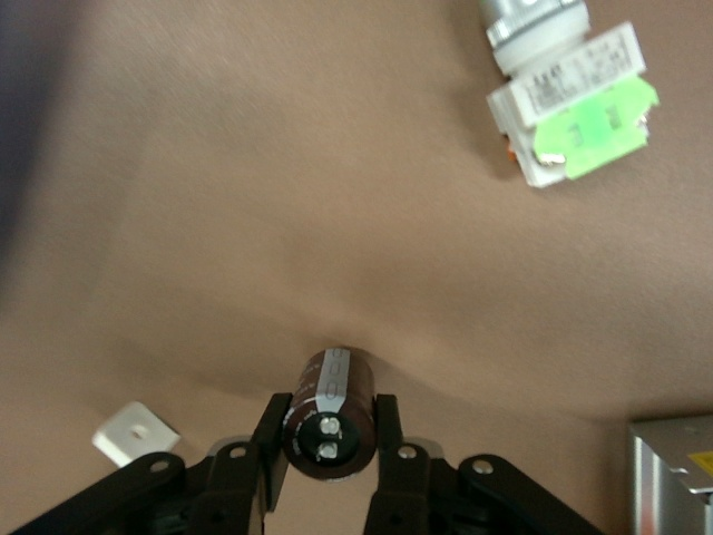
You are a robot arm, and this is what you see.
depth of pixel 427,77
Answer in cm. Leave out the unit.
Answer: 14.8
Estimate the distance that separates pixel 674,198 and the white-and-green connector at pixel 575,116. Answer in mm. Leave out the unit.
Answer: 68
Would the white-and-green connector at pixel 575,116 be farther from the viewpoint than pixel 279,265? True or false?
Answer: False
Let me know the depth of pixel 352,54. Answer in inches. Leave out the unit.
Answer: 5.8
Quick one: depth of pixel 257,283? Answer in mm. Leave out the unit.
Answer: 170
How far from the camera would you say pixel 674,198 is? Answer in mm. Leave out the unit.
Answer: 154
